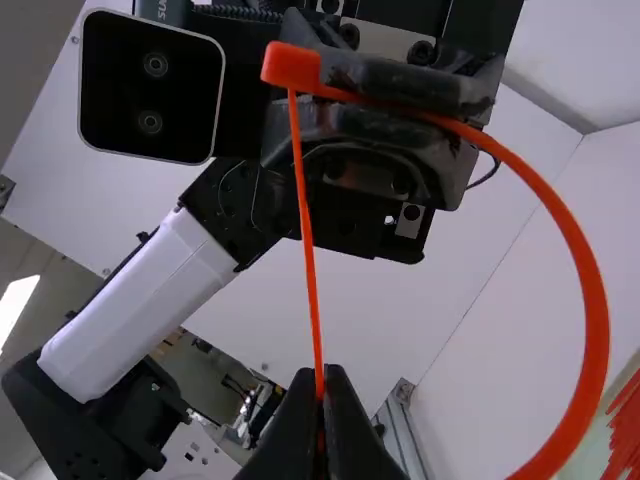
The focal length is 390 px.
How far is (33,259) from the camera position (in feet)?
8.883

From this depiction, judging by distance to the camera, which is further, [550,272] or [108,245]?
[108,245]

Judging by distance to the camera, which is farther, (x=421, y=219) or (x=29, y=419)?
(x=29, y=419)

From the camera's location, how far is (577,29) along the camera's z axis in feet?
1.869

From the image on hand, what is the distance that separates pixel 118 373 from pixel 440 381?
618mm

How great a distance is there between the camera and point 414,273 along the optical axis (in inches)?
31.60

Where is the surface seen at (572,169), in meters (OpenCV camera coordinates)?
(0.479, -0.143, 0.741)

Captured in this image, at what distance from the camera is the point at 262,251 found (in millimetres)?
234

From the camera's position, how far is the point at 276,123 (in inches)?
4.61

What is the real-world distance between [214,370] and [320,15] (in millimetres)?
2085

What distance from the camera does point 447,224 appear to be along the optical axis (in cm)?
78.9

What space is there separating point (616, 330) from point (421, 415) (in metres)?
0.398

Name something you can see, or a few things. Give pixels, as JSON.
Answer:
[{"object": "cable tie", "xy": [307, 230]}]

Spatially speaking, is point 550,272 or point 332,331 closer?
point 550,272

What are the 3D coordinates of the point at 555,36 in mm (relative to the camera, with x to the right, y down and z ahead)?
(367, -326, 608)

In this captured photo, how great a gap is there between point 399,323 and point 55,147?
2.606 feet

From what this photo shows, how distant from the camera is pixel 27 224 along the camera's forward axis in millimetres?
817

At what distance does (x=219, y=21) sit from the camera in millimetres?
135
